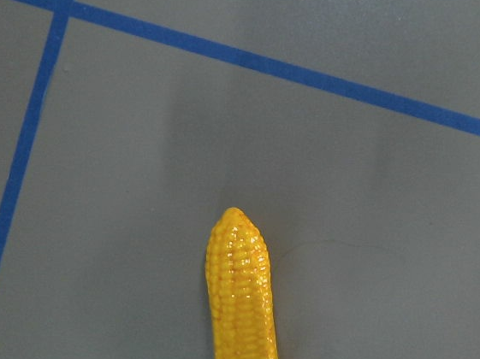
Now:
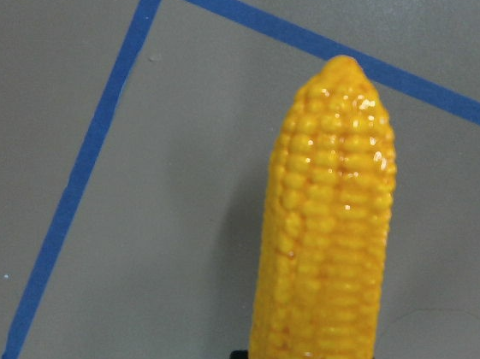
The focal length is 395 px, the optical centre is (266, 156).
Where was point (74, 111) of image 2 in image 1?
[8, 117]
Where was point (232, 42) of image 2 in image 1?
[126, 49]
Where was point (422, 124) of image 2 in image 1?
[282, 98]
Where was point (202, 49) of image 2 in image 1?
[103, 57]
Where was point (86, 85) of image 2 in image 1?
[16, 95]
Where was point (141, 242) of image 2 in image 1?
[73, 216]
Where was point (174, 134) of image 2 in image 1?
[90, 127]
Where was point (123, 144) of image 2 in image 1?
[50, 139]
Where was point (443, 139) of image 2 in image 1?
[300, 108]
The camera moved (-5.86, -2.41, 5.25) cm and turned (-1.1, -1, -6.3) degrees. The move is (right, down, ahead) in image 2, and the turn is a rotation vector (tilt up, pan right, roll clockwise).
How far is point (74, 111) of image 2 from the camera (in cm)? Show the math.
Same point in image 1: (8, 117)
Lens distortion: small
Corrected for the turn = (8, 117) rotated by (1.1, 1, 6.3) degrees = (23, 82)
Shift in x = 23 - 74 = -51 px
Pixels from centre = 23 - 266 = -243 px
Depth = (focal length × move right - pixels from centre × move ahead) / shift = (395 × (-5.86) - (-243) × 5.25) / (-51) = (-2314.7 - (-1275.75)) / (-51) = -1038.95 / (-51) = 20.4 cm
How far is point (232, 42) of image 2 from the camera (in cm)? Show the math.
Same point in image 1: (126, 49)
Lens distortion: small
Corrected for the turn = (126, 49) rotated by (1.1, 1, 6.3) degrees = (146, 27)
Shift in x = 146 - 232 = -86 px
Pixels from centre = 146 - 266 = -120 px
Depth = (focal length × move right - pixels from centre × move ahead) / shift = (395 × (-5.86) - (-120) × 5.25) / (-86) = (-2314.7 - (-630)) / (-86) = -1684.7 / (-86) = 19.6 cm
